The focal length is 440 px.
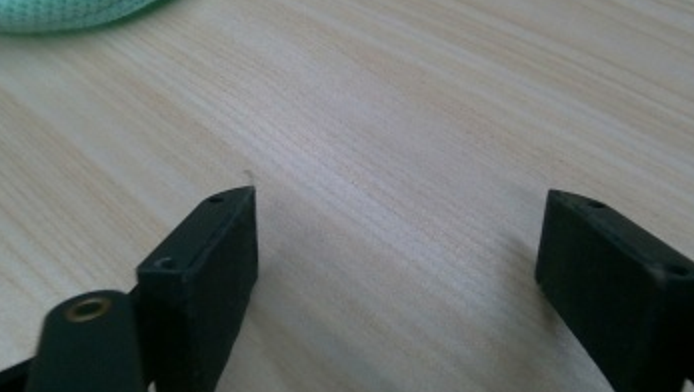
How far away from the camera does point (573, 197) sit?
0.084 metres

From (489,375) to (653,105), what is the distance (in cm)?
9.5

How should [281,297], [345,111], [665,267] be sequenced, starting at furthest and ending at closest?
[345,111], [281,297], [665,267]

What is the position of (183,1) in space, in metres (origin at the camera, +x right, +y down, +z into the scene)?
(-0.058, -0.069, 0.152)

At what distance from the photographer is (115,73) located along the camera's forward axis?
0.138 metres

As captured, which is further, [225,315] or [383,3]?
[383,3]

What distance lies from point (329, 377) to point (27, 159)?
0.105 metres

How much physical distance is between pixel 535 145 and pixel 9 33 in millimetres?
176

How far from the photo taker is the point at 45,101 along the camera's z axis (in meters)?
0.135

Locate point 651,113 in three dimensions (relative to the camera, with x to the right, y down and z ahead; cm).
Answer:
(9.0, -2.5, 12.5)

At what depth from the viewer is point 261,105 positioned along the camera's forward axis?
131mm

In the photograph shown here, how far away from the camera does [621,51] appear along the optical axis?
0.136m

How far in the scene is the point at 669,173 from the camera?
0.383 ft

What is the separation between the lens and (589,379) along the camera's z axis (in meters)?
0.096

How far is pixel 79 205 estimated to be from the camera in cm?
11.8

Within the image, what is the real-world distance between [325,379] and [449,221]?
49 millimetres

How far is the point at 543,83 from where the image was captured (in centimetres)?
13.2

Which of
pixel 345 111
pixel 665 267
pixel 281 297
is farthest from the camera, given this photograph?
pixel 345 111

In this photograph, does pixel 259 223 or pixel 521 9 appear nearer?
pixel 259 223

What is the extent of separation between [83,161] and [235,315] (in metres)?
0.077

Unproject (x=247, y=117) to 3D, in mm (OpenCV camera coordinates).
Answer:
(-30, -24, 129)

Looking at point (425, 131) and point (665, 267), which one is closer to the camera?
point (665, 267)

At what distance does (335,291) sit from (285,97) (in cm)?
6.1
